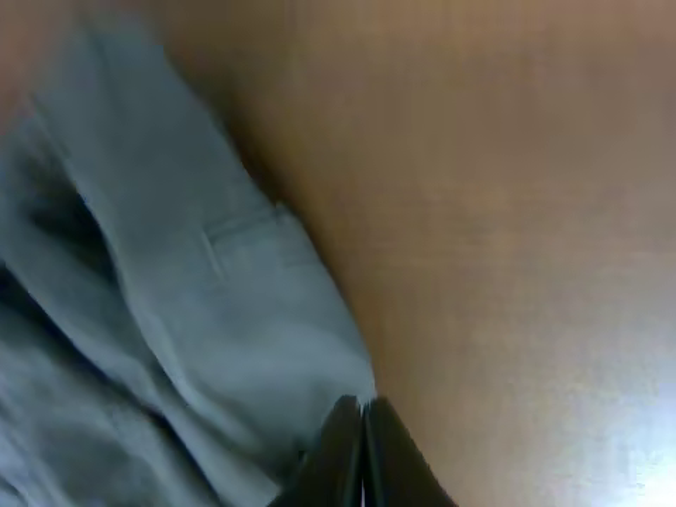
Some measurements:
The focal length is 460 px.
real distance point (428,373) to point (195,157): 15.8 centimetres
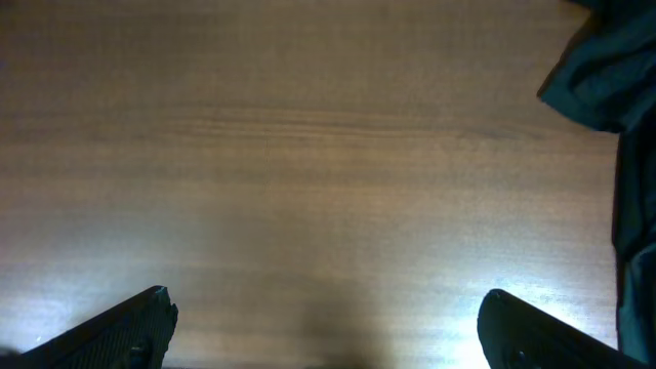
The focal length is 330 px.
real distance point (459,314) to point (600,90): 31.1 centimetres
